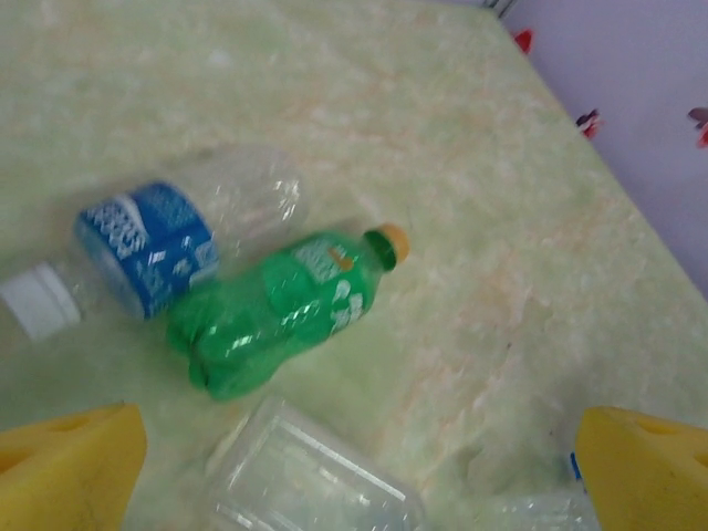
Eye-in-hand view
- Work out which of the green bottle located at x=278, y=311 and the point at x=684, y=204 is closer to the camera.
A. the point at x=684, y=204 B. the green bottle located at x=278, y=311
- B. the green bottle located at x=278, y=311
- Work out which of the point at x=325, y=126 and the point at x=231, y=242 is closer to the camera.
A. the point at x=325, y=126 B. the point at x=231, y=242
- B. the point at x=231, y=242
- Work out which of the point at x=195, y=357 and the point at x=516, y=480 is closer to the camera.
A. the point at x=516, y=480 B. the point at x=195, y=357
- B. the point at x=195, y=357
